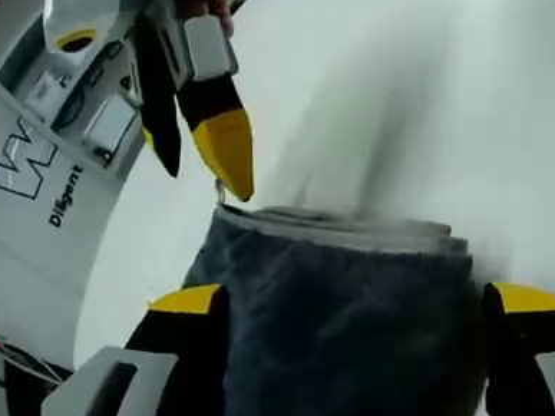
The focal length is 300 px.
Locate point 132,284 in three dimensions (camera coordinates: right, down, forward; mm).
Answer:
(-268, 145, 501)

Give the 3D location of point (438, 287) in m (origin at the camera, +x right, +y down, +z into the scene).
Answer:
(0.068, 0.038, 0.119)

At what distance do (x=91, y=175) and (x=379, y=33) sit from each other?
2603mm

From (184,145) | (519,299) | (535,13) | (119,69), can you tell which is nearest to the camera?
(519,299)

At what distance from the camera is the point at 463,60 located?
7.63 inches

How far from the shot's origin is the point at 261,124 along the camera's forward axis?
38.5 centimetres

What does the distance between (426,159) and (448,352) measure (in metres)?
0.132

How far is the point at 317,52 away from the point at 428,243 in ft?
1.100

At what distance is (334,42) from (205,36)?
282 mm

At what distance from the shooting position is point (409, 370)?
100 millimetres

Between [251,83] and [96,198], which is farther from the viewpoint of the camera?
[96,198]

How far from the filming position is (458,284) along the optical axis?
0.379 ft

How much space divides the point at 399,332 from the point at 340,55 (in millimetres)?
320

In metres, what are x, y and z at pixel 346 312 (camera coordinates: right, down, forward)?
(0.029, 0.049, 0.134)

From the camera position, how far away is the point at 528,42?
0.493 ft

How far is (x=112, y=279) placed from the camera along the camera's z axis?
624mm

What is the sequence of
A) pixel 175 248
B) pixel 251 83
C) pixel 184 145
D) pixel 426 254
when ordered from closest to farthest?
pixel 426 254 < pixel 175 248 < pixel 251 83 < pixel 184 145

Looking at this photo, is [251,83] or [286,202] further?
[251,83]

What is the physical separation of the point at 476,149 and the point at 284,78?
307 millimetres

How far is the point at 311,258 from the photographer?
164mm

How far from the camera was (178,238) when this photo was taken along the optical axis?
0.422 m

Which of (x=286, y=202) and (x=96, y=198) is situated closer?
(x=286, y=202)

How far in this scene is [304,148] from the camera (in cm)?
29.5
